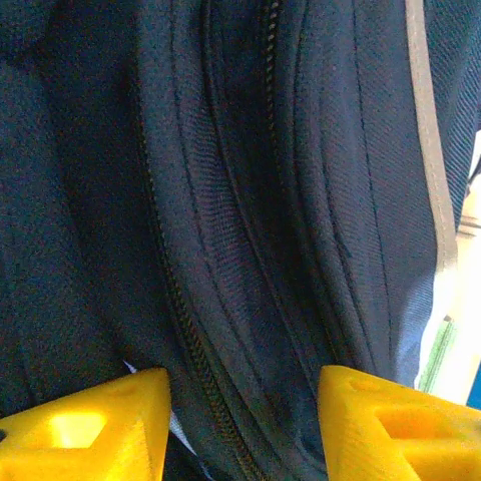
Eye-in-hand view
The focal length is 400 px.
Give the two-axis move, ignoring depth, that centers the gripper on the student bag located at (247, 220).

0.001 metres right and 0.038 metres up.

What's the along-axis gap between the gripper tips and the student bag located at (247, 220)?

Around 0.012 metres.

